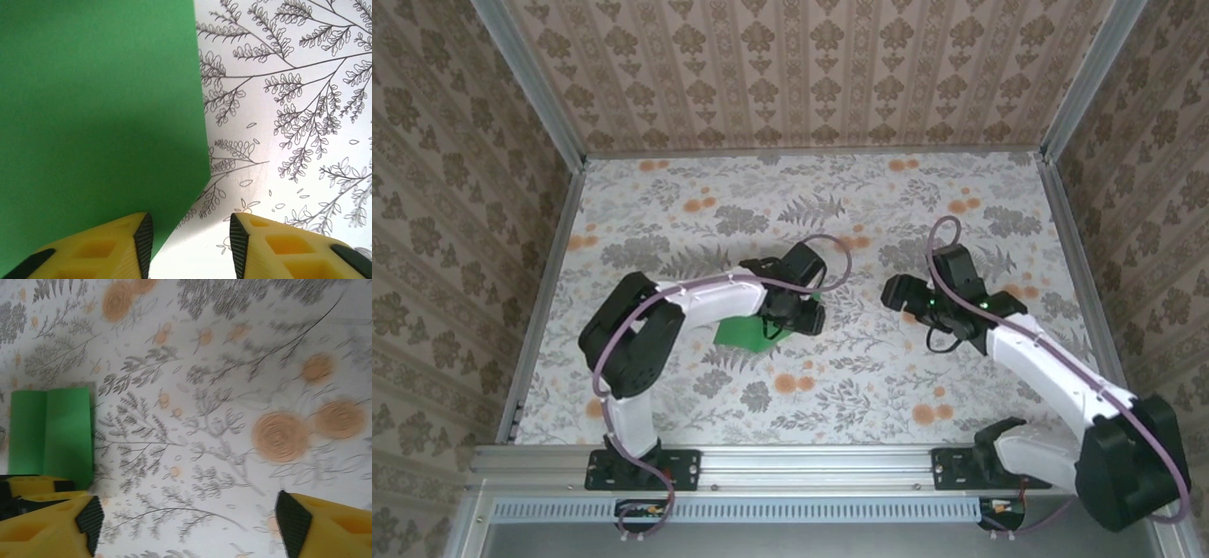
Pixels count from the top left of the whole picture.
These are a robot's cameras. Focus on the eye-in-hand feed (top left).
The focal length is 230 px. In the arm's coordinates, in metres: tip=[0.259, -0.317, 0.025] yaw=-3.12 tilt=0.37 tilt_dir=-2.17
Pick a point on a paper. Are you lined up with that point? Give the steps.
Paper: pixel (99, 104)
Where the gripper would land: (188, 214)
Gap right in the picture ~ -0.034 m
Gap up in the picture ~ 0.050 m
Picture right, in the arm's axes = (cos(yaw), sin(yaw)) = (cos(-3.12), sin(-3.12)) = (-1.000, -0.022)
Picture up, in the arm's axes = (-sin(yaw), cos(yaw)) = (0.022, -1.000)
Move = gap right * picture right + gap up * picture up = -0.034 * (-1.000, -0.022) + 0.050 * (0.022, -1.000) = (0.035, -0.049) m
Goal = tip + move = (0.259, -0.317) + (0.035, -0.049) = (0.294, -0.366) m
Distance to move = sqrt(0.035**2 + (-0.049)**2) = 0.060 m
Lined up (within 0.02 m)? 0.060 >= 0.02, so no
